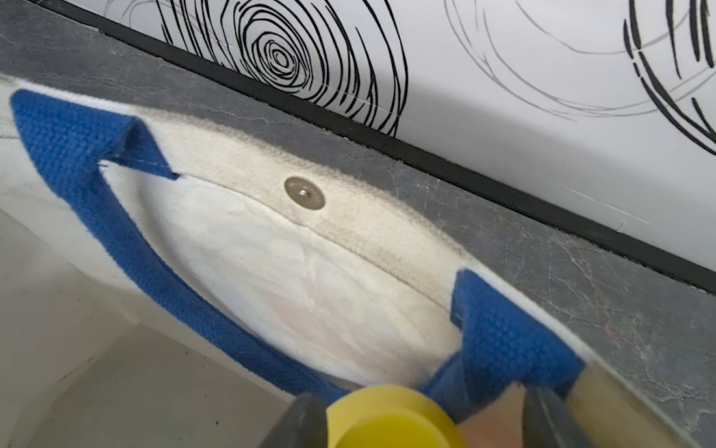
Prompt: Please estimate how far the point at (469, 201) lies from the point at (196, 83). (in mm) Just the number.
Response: 311

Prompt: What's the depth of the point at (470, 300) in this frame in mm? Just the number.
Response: 118

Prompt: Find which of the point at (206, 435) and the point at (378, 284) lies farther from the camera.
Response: point at (206, 435)

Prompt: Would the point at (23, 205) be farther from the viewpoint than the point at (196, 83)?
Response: No.

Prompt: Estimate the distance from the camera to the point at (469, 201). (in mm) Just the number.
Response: 397

